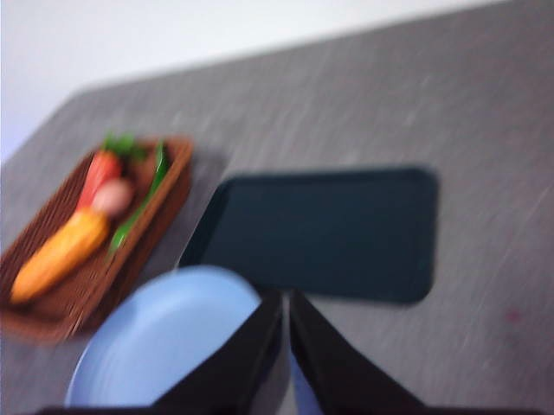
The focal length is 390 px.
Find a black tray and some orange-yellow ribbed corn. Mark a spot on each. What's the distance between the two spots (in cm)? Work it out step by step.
Black tray: at (351, 233), depth: about 38.8 cm
Orange-yellow ribbed corn: at (85, 231), depth: about 47.2 cm
Gap across the image: about 30.6 cm
Depth gap = 47.2 - 38.8 = 8.4 cm
Straight-line distance = sqrt(gap across the image^2 + depth gap^2) = sqrt(30.6^2 + 8.4^2) = 31.7 cm
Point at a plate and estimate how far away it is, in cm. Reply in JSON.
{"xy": [170, 326], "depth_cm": 39.7}
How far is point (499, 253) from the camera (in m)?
0.325
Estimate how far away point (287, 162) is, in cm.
49.9
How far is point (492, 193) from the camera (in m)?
0.365
